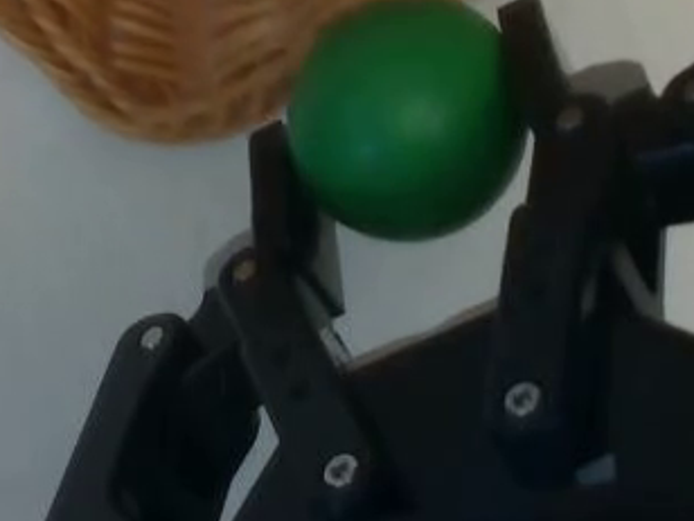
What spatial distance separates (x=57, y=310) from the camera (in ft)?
1.508

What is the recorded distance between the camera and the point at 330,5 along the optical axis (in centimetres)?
35.3

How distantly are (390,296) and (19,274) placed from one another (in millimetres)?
126

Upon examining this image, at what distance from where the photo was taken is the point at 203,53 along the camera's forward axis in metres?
0.364

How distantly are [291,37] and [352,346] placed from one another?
0.152m

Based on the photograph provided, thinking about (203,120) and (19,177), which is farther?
(19,177)

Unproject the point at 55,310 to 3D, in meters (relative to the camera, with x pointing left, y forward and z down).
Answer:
(0.099, 0.460, 0.017)

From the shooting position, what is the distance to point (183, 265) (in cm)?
45.3

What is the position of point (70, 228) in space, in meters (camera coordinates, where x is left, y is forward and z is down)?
(0.090, 0.441, -0.010)

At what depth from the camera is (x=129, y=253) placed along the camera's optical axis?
1.472 ft

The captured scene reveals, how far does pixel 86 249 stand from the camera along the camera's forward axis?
1.463 ft

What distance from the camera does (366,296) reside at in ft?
1.532

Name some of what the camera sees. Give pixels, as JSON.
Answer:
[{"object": "ball", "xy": [404, 118]}]

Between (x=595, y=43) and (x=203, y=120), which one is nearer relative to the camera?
(x=203, y=120)

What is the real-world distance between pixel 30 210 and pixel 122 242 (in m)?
0.032

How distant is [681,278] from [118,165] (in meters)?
0.191

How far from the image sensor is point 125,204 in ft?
1.435
